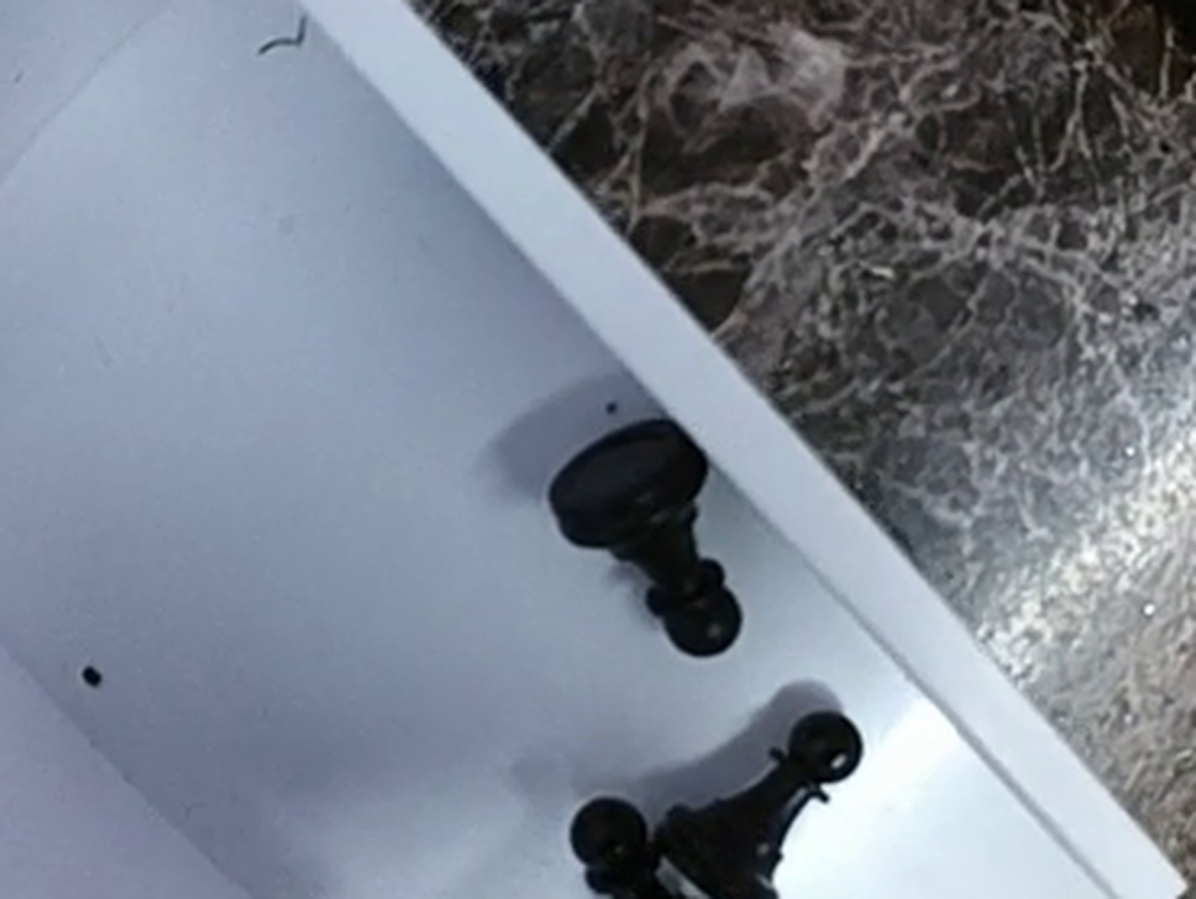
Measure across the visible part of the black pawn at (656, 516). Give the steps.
True size: about 2.0 cm
Edges: (589, 449), (726, 586)
Size in pixels = sqrt((726 - 589)^2 + (586 - 449)^2) = 194 px
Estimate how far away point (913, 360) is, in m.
0.120
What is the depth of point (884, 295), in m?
0.119
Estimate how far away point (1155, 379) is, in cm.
12.2
